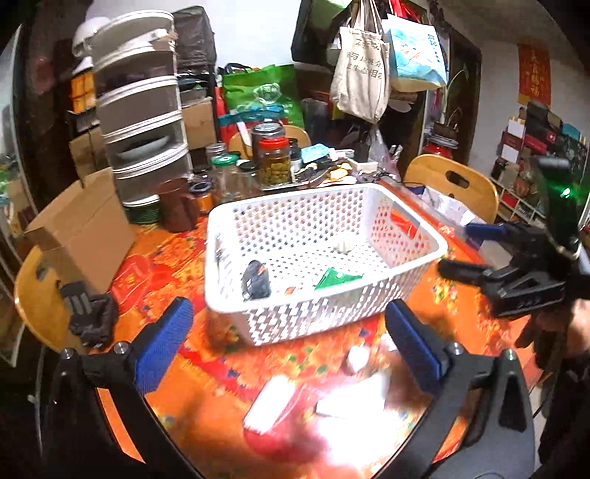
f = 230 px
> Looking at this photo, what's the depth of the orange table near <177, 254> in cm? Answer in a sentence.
The orange table near <177, 254> lies at roughly 44.4 cm from the camera.
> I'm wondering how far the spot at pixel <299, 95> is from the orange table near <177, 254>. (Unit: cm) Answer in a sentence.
The 3D distance between the orange table near <177, 254> and the spot at pixel <299, 95> comes to 101.1 cm.
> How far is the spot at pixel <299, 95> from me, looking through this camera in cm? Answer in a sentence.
In camera coordinates, the spot at pixel <299, 95> has a depth of 103.5 cm.
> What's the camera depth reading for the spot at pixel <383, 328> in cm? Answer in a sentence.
From where the picture was taken, the spot at pixel <383, 328> is about 29.8 cm away.
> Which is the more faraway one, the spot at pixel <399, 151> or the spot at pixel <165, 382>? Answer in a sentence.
Seen from the camera, of the spot at pixel <399, 151> and the spot at pixel <165, 382> the further one is the spot at pixel <399, 151>.
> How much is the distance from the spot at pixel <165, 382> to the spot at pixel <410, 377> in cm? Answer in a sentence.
Taking depth into account, the spot at pixel <165, 382> and the spot at pixel <410, 377> are 33.6 cm apart.
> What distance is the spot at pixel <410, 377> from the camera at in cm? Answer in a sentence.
The spot at pixel <410, 377> sits 22.9 cm from the camera.
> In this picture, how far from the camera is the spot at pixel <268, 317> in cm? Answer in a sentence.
The range from the camera to the spot at pixel <268, 317> is 22.2 cm.
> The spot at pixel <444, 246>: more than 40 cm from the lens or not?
no
